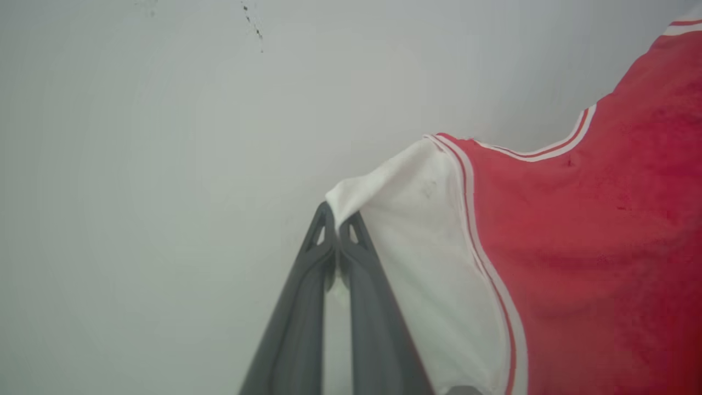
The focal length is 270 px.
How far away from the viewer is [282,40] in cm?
36.9

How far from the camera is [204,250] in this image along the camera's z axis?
1.353 ft

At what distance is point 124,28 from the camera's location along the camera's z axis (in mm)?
297
